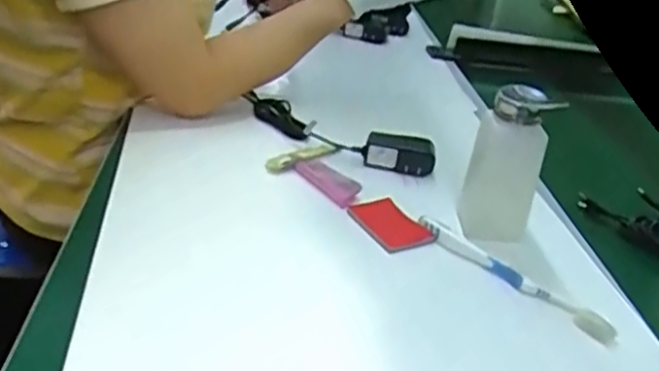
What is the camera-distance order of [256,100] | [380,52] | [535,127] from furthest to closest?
[380,52], [256,100], [535,127]

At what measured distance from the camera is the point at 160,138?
2.325ft

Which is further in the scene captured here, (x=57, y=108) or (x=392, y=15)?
(x=392, y=15)

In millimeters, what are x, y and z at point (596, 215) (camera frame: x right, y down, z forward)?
(279, 31, 713)

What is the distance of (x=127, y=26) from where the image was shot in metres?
0.653

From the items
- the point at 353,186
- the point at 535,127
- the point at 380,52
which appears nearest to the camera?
the point at 535,127

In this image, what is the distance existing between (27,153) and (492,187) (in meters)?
0.504

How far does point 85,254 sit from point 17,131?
0.343 metres

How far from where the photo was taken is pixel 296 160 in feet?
2.263

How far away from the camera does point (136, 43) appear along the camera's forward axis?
68.1 cm

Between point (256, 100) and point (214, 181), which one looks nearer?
point (214, 181)

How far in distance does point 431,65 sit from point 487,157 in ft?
1.755

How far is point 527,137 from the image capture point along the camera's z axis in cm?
57.9

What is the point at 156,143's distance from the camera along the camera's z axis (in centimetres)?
70.0

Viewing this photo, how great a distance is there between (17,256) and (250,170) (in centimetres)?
38.5

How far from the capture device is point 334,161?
28.30 inches

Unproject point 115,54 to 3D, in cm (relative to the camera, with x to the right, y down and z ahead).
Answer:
(-21.4, -13.1, 68.3)

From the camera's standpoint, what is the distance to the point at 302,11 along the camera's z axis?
2.581 ft

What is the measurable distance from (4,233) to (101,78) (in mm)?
319

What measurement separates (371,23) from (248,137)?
0.514 metres

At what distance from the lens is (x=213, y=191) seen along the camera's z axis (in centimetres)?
67.4

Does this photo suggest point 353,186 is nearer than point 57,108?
Yes

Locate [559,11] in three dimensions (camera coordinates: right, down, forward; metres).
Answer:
(0.544, -0.413, 1.616)
